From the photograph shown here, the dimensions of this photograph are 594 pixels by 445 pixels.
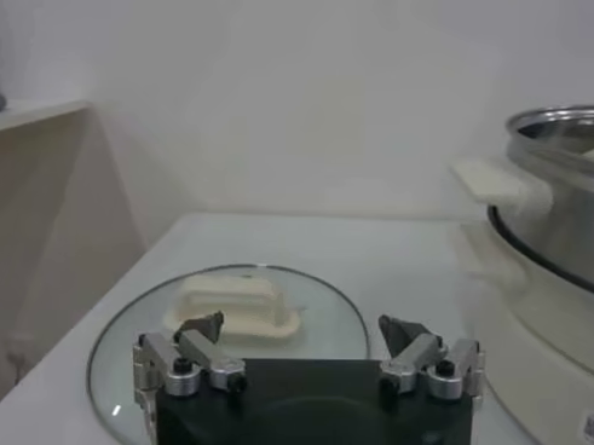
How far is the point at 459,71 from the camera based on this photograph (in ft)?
1.911

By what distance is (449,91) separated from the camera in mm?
594

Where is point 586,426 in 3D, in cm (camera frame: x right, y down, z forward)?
(18.1, 12.7, 25.0)

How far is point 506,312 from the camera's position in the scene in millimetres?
306

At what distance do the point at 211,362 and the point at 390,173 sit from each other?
0.557 m

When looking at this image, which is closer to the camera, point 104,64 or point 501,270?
point 501,270

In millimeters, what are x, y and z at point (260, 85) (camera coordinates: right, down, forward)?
(-58, -217, 631)

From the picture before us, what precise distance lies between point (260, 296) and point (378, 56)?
0.411 m

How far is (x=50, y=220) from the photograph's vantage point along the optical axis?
2.604 ft

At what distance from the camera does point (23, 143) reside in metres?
0.732

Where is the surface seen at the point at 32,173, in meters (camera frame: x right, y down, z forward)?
(-0.515, -0.095, 0.756)

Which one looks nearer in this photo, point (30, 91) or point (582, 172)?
point (582, 172)

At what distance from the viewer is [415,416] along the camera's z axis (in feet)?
0.422

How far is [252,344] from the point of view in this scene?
39.8 centimetres

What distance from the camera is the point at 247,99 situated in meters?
0.643

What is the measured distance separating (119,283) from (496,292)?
441 mm

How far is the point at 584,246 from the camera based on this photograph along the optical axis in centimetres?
22.5

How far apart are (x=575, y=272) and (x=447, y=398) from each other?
149mm

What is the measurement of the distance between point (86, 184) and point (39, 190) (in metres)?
0.109

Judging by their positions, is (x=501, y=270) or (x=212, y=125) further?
(x=212, y=125)

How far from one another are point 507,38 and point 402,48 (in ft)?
0.464

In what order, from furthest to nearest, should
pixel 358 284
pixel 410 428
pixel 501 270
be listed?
pixel 358 284 → pixel 501 270 → pixel 410 428

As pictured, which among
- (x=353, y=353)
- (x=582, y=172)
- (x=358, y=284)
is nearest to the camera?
(x=582, y=172)
